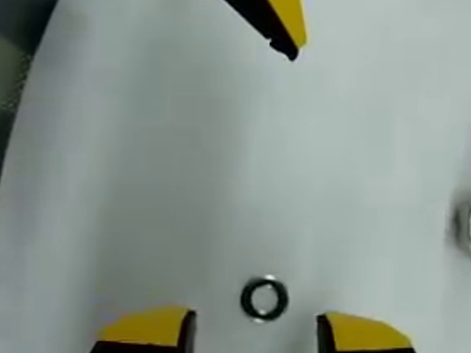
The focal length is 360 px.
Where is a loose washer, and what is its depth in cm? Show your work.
Position in the image: (263, 297)
Opposite edges: (239, 299), (287, 299)
Size in the image = 287 − 239 = 48 px
True size ≈ 1.9 cm
Depth = focal length × true size ÷ size in the image = 360 × 1.9 ÷ 48 = 14.2 cm
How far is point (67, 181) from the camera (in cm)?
14.6
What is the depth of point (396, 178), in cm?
14.9
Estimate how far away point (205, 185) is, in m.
0.15
